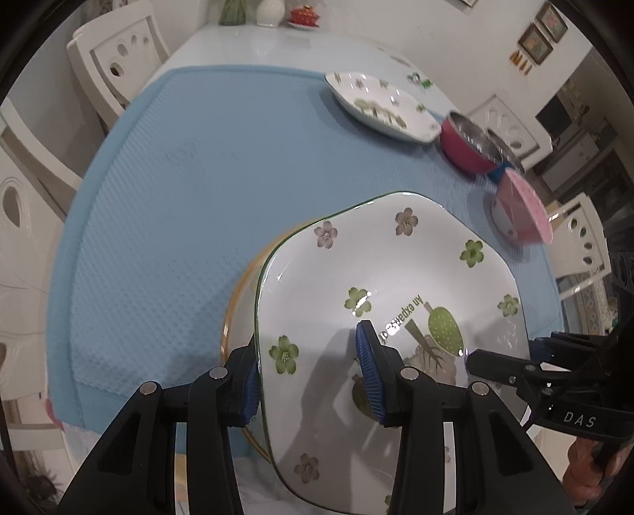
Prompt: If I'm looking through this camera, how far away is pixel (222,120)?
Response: 9.0 inches

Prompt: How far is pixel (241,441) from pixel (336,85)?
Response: 16.9 inches

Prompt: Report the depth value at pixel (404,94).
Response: 13.3 inches

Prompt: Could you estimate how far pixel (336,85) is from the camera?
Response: 11.5 inches

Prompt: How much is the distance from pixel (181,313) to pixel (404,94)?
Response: 18.4 inches

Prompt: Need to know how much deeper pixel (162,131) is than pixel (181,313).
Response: 2.2 inches

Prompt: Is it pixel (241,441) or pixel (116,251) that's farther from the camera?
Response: pixel (116,251)

